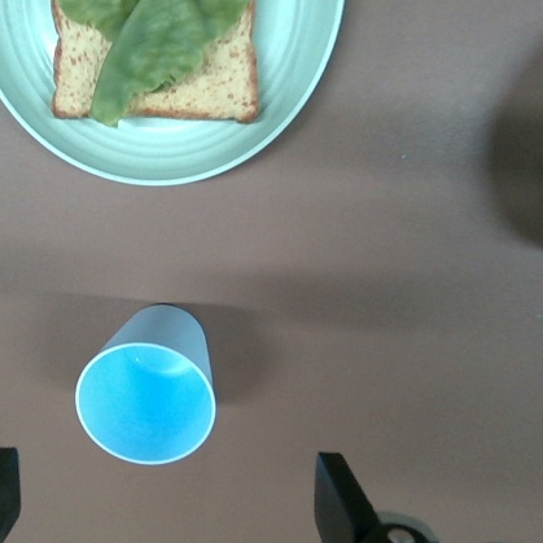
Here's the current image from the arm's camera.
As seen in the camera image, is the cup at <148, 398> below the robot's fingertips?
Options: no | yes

no

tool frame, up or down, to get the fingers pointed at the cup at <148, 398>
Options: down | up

down

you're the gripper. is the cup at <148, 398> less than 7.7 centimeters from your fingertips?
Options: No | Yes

No

